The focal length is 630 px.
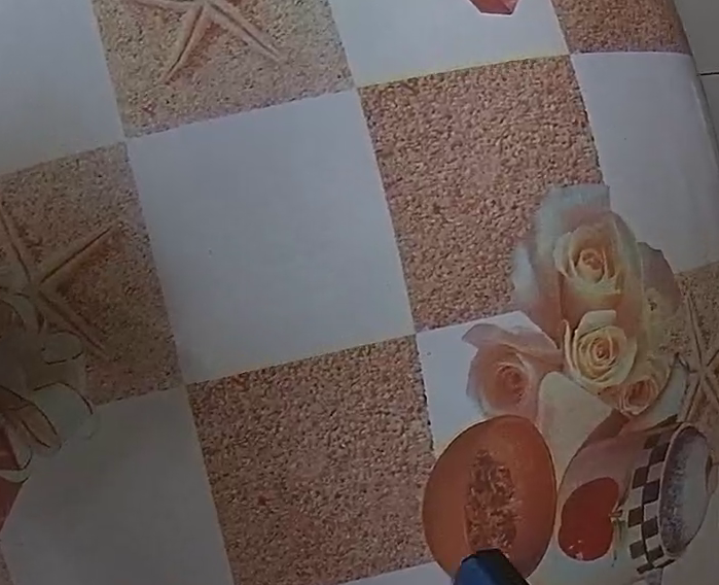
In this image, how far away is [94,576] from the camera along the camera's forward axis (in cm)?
15.1

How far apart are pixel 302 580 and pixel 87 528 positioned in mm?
62

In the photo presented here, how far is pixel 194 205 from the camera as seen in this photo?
0.155m

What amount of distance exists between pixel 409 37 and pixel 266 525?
5.36 inches

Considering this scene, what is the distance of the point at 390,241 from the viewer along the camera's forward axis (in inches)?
6.48

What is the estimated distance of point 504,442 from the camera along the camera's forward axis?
0.172 m

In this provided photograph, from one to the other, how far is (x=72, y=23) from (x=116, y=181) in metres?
0.047

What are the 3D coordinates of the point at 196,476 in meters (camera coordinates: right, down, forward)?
(-0.041, 0.048, 0.157)

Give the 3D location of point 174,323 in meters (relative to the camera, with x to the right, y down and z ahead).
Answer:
(-0.046, 0.008, 0.155)

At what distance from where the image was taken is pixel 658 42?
17.6 cm

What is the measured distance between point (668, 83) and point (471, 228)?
0.086 meters

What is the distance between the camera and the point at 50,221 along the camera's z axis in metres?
0.147

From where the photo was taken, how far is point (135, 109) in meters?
0.151

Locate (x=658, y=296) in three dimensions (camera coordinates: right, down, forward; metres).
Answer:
(0.091, -0.001, 0.177)

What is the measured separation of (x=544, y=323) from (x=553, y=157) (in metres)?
0.045

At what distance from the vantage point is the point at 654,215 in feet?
0.577

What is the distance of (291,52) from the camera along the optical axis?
0.520ft

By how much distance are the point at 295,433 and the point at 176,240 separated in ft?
0.190
